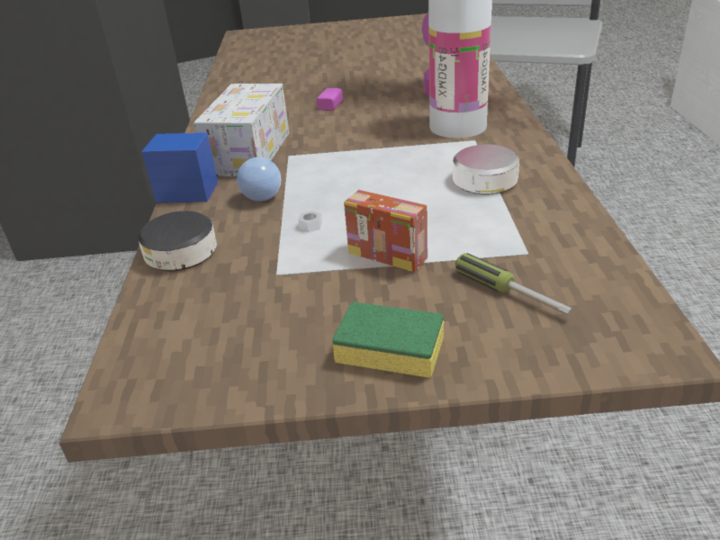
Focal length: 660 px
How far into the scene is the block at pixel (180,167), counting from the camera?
Roughly 85.7 cm.
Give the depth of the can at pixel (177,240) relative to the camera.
Roughly 73.7 cm.
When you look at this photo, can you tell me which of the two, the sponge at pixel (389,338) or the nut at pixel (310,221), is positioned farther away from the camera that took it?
The nut.
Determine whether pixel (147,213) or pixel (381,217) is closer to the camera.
Pixel (381,217).
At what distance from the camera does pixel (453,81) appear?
Roughly 95.1 cm.
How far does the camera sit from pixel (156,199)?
Roughly 88.7 cm.
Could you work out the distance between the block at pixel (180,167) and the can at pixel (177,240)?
Roughly 15.9 cm.
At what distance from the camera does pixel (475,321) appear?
Roughly 64.1 cm.
